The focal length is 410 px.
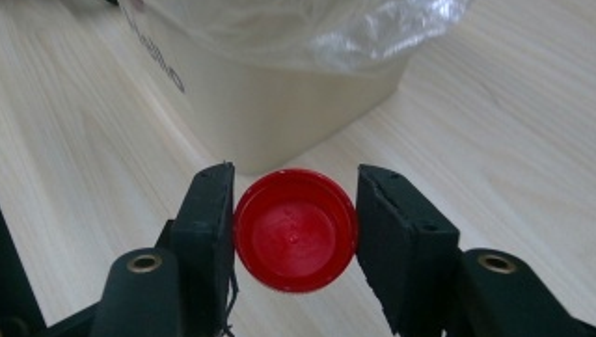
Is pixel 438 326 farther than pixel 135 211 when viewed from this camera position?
No

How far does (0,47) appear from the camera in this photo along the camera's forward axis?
0.925ft

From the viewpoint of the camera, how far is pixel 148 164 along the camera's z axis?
9.24 inches

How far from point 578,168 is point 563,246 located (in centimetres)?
5.5

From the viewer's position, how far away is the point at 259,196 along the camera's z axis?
0.313ft

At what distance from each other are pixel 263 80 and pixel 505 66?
0.671ft

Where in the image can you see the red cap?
[295, 231]

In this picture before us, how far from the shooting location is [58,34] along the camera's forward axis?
0.291 meters

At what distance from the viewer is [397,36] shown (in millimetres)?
165

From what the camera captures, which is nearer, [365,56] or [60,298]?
[365,56]

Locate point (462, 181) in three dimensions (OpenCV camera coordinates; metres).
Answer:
(0.094, 0.007, 0.241)

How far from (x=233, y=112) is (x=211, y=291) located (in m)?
0.124

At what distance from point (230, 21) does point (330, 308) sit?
0.139 meters

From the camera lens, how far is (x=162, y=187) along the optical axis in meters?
0.228

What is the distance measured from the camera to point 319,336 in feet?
0.627

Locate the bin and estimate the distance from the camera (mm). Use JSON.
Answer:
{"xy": [276, 94], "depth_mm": 177}

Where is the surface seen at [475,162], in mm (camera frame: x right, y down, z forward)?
(104, -3, 248)

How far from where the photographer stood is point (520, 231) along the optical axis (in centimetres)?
22.6

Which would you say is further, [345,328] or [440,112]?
[440,112]
